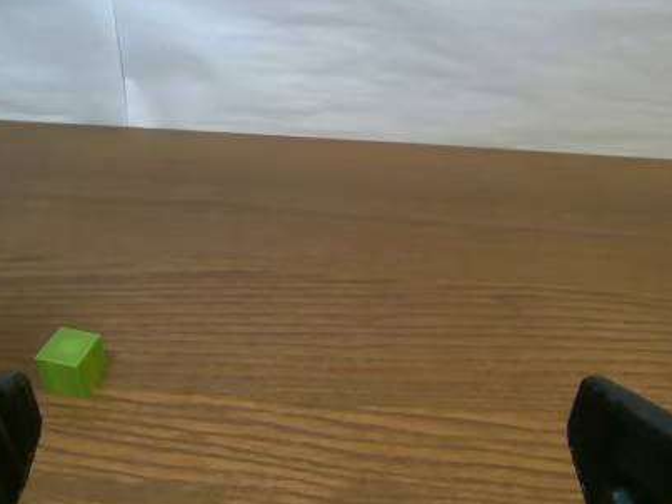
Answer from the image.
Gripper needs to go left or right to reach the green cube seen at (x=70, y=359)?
left
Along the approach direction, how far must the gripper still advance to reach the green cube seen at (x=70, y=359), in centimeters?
13.4 cm
